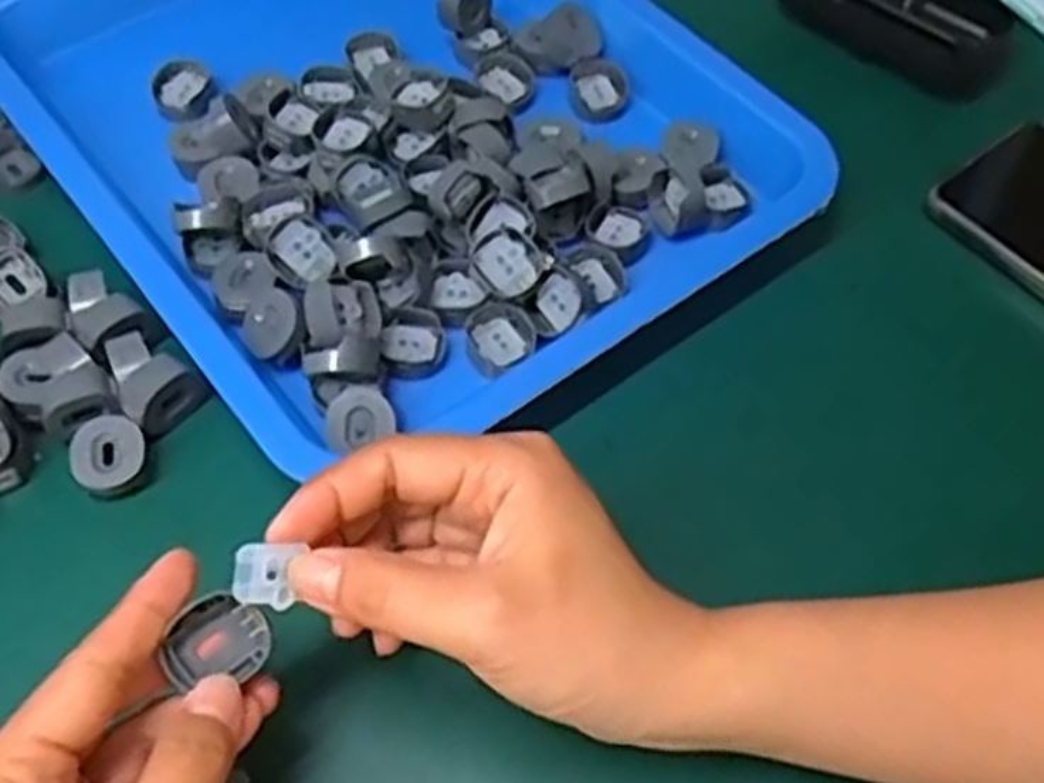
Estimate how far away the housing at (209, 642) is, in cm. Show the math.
Edges: (160, 644), (272, 644)
Physical size ≈ 3.1 cm
Apparent size = 272 − 160 = 112 px
Focal length ≈ 1090 px
Depth = focal length × physical size / apparent size = 1090 × 3.1 / 112 = 30.2 cm
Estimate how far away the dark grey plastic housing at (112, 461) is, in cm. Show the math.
Edges: (107, 414), (107, 497)
Physical size ≈ 3.0 cm
Apparent size = 497 − 414 = 83 px
Depth = focal length × physical size / apparent size = 1090 × 3.0 / 83 = 39.4 cm
